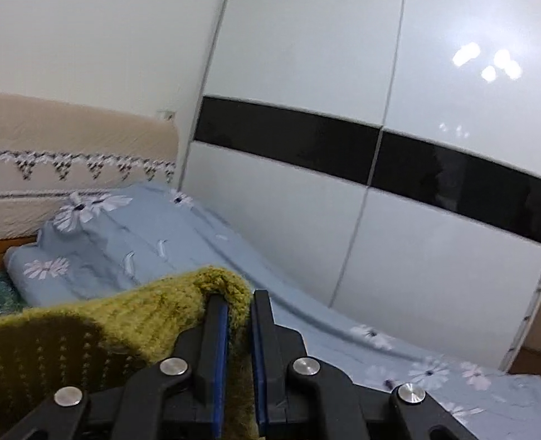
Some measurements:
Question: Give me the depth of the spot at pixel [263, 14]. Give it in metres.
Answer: about 1.63 meters

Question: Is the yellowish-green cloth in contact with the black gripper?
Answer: Yes, the yellowish-green cloth is in contact with the black gripper.

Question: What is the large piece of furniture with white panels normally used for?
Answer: Storing clothes and belongings

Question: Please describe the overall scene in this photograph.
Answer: The photograph shows a bedroom in which a bed with a cream headboard is covered by blue floral fabric. Behind the bed stand tall, glossy white panels crossed by a black horizontal band. In the foreground, a black gripper is at a piece of yellowish-green cloth.

